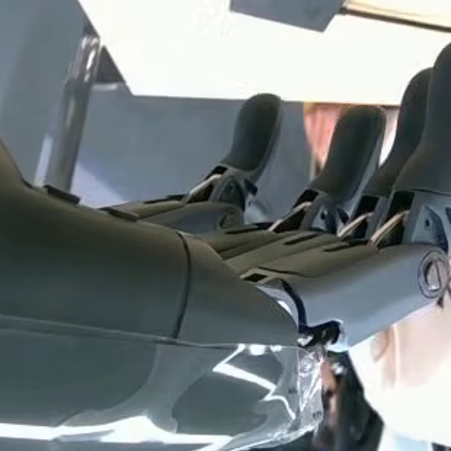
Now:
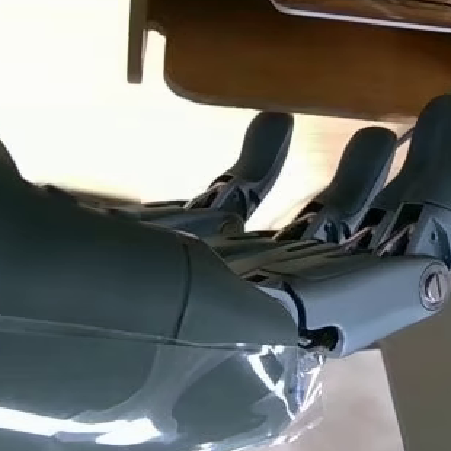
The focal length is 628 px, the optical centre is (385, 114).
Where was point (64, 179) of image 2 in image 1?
out of view
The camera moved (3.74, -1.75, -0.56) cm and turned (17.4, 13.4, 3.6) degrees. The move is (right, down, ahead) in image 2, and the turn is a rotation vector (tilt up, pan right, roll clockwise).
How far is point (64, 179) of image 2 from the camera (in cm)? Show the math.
In image 1: out of view, so can't triangulate
Estimated depth ≈ 39.4 cm
